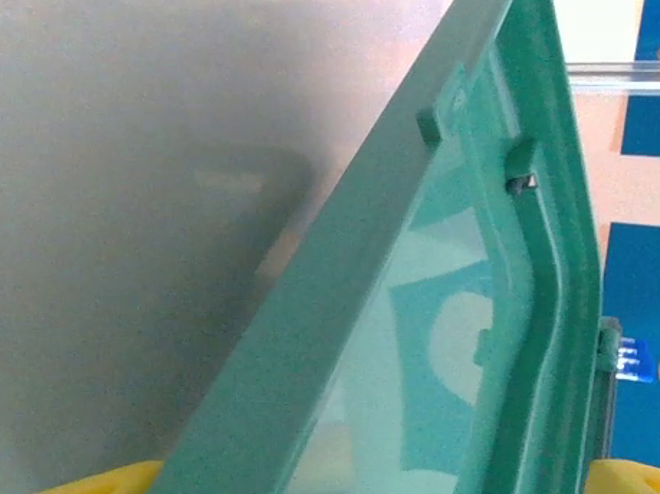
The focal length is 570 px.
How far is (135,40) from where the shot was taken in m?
0.151

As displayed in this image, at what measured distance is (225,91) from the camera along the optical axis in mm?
185

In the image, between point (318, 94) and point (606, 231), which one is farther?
point (606, 231)

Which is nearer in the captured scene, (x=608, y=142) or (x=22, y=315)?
(x=22, y=315)

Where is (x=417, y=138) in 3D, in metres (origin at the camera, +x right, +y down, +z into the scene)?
(0.018, -0.022, 0.116)

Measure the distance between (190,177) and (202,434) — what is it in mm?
111

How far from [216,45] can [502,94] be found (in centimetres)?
10.1

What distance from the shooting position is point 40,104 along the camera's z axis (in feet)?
0.423

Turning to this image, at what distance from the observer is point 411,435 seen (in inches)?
5.94

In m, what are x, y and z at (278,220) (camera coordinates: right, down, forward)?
(-0.020, -0.010, 0.221)

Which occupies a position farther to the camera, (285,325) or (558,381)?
(558,381)

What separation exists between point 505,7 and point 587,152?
853 millimetres

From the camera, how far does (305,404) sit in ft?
0.247

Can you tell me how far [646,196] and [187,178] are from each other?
89.6 cm

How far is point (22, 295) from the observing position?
0.129 meters

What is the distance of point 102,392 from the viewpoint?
15.2cm

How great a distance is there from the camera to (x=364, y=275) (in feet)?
0.299

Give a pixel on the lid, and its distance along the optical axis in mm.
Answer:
[400, 369], 147 mm
